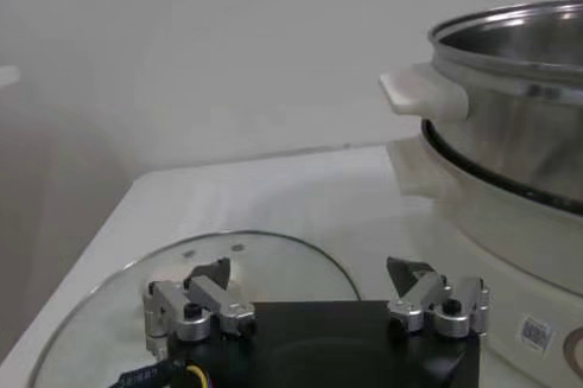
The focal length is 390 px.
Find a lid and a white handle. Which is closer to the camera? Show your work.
Lid: at (284, 269), depth ≈ 40.5 cm
White handle: at (422, 93), depth ≈ 25.2 cm
Compare the depths: 25.2 < 40.5
Closer: white handle
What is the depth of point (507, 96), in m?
0.209
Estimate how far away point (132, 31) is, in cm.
57.7
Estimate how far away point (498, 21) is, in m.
0.365
